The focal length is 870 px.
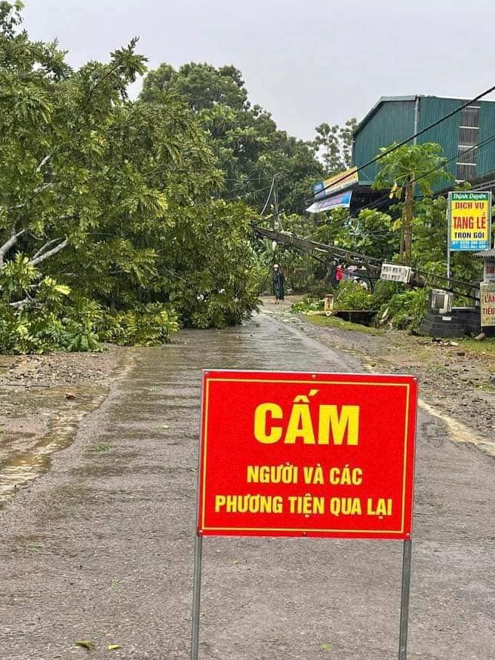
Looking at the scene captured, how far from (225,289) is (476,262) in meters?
6.83

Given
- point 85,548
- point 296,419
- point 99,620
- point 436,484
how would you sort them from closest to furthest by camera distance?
point 296,419 → point 99,620 → point 85,548 → point 436,484

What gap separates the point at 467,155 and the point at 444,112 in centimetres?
207

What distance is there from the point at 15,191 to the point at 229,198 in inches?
1428

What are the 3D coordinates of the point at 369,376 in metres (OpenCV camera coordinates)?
(0.45, 0.17, 3.22)

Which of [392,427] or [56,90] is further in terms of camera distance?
[56,90]

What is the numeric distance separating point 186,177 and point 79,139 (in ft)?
13.1

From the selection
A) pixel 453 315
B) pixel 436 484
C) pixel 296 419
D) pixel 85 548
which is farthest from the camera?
pixel 453 315

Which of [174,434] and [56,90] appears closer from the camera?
[174,434]

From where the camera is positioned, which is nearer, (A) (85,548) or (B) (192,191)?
(A) (85,548)

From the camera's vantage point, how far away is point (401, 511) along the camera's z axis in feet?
11.0

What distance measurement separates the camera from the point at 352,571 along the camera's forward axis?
16.1ft

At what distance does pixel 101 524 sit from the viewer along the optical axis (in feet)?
18.8

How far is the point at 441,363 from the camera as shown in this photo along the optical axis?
16358mm

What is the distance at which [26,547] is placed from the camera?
205 inches

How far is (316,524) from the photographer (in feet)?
10.9

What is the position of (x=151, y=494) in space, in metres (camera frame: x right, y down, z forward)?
(-0.73, 1.24, 6.55)

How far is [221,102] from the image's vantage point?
6193 centimetres

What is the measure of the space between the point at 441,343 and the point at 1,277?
9.95 metres

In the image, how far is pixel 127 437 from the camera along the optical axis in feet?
28.5

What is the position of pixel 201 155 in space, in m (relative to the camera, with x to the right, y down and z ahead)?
(-1.21, -4.60, 22.86)

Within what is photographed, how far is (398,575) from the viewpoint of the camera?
4.89 meters

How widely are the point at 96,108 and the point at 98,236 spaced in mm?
3481
